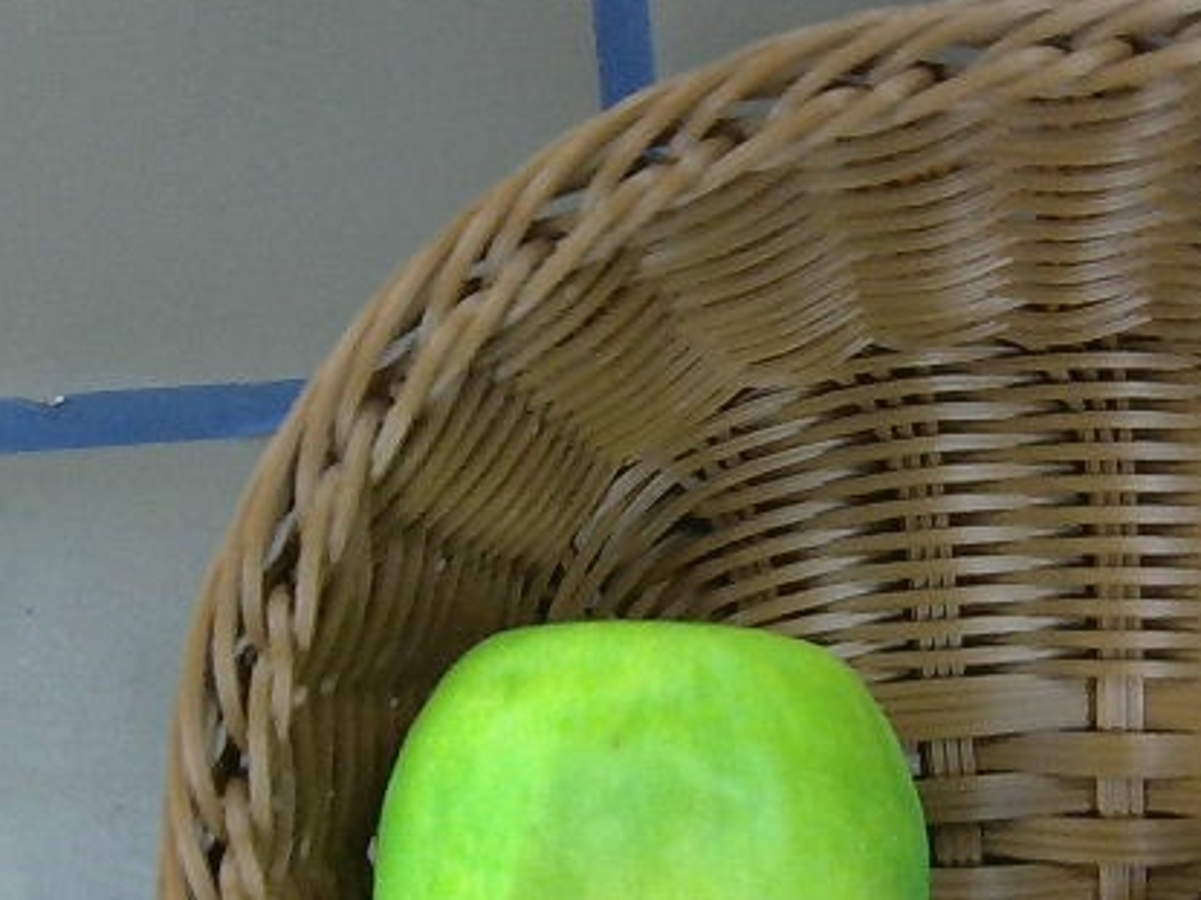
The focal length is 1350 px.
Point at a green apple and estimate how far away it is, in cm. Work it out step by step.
Position in the image: (652, 849)
Edge pixels: (376, 872), (928, 893)
Apparent size = √((928 - 376)² + (893 - 872)²) = 552 px
Real size ≈ 7.9 cm
Distance from the camera = focal length · real size / apparent size = 1350 · 7.9 / 552 = 19.3 cm
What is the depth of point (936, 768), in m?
0.24
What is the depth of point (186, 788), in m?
0.18
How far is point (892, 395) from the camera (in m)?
0.23
